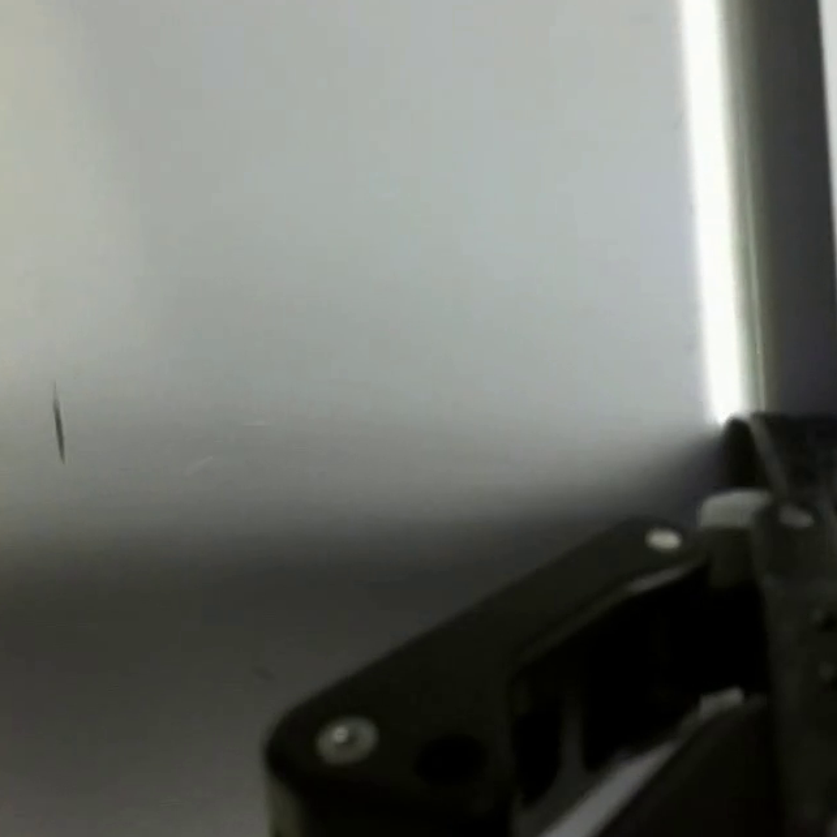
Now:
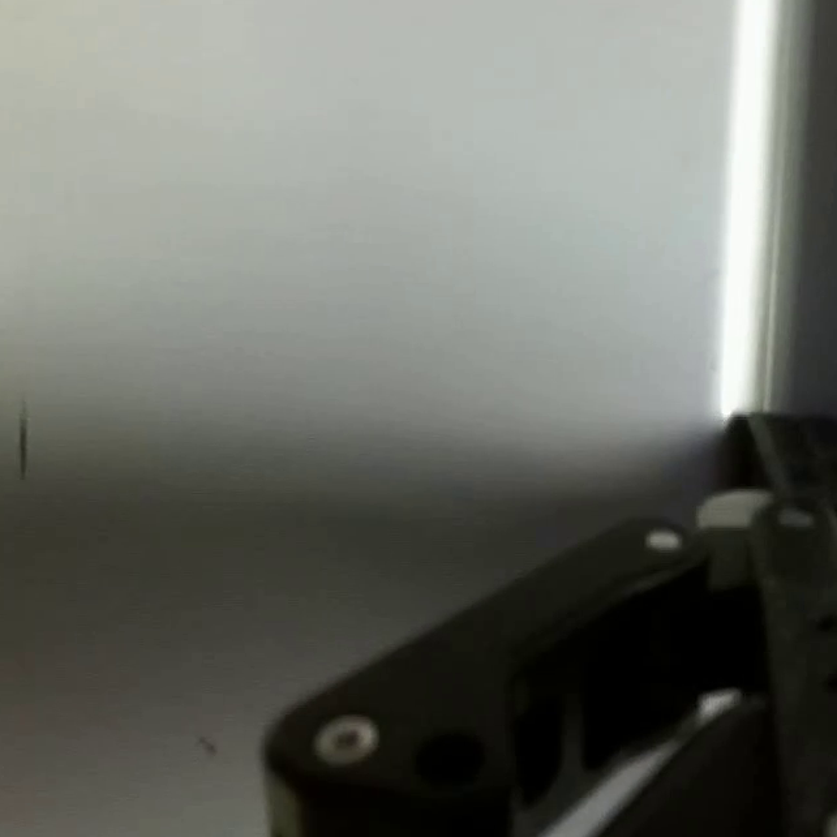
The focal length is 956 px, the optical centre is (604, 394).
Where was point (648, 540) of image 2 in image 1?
on the gripper
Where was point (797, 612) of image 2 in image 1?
on the gripper
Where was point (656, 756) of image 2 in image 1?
on the gripper
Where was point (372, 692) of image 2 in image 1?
on the gripper
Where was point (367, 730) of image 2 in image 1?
on the gripper
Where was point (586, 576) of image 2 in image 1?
on the gripper
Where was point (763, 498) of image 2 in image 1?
on the gripper
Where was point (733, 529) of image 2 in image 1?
on the gripper
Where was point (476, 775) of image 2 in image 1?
on the gripper
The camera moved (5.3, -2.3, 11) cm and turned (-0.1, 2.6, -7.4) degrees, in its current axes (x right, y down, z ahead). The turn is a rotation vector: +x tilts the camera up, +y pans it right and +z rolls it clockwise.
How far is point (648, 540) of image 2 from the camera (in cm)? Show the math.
Same point in image 1: it moves with the camera, so can't triangulate
Depth ~ 12.0 cm
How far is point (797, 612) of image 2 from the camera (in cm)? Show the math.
Same point in image 1: it moves with the camera, so can't triangulate
Depth ~ 10.2 cm
